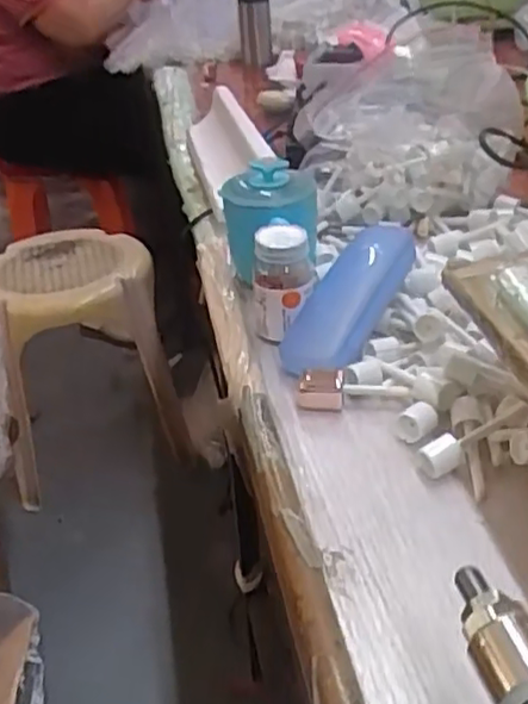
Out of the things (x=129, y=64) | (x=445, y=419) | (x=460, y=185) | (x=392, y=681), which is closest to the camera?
(x=392, y=681)

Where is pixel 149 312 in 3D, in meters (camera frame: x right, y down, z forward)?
(-0.209, -0.071, 1.370)

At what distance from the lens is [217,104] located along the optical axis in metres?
1.071

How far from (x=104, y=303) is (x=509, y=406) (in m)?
0.950

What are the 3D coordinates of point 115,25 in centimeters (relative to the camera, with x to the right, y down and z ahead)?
(-43.8, -96.0, 223.6)

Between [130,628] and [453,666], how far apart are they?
0.906 meters

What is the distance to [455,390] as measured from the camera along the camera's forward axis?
0.474 meters

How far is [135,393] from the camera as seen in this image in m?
1.879

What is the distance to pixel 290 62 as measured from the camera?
140.1 centimetres

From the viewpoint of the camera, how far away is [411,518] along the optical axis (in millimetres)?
416

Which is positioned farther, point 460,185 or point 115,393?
point 115,393

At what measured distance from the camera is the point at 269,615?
3.234 feet

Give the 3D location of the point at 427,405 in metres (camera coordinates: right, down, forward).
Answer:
(0.105, 0.034, 0.472)

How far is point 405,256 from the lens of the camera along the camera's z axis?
0.571 m

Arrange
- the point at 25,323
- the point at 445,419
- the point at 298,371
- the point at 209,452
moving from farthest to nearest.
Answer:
the point at 209,452 > the point at 25,323 > the point at 298,371 > the point at 445,419

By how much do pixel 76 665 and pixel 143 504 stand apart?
0.432 metres

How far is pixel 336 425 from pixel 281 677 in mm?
676

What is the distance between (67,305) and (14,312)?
9.1 centimetres

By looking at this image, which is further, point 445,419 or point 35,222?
point 35,222

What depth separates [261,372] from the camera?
0.534 metres

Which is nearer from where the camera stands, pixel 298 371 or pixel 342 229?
pixel 298 371

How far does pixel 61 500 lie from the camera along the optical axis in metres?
1.451

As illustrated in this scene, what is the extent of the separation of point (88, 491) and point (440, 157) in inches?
41.15
